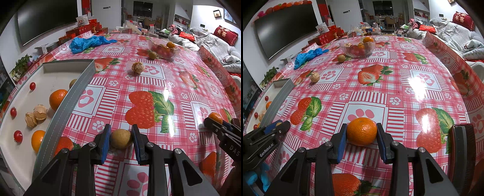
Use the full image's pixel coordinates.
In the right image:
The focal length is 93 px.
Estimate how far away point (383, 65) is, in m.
0.23
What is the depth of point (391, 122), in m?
0.13
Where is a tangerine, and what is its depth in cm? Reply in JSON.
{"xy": [361, 131], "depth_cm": 9.6}
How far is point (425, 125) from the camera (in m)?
0.11
